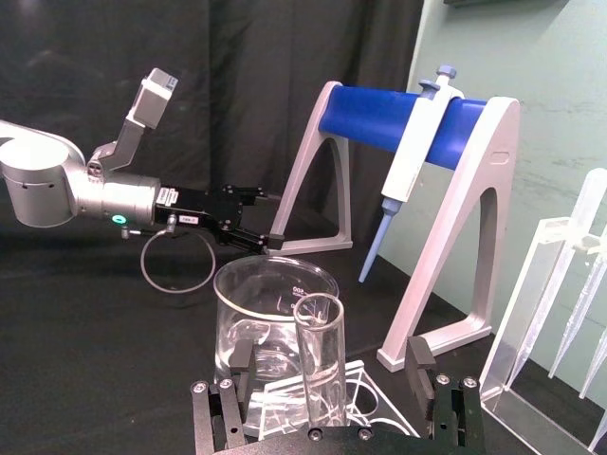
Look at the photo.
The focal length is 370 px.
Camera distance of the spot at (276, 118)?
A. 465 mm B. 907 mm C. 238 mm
B.
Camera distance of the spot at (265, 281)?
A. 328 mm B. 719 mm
A.
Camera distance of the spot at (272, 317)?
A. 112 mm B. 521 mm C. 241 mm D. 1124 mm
C.
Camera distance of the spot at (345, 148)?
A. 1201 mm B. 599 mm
B.
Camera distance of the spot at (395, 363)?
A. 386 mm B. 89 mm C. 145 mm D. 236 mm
A.
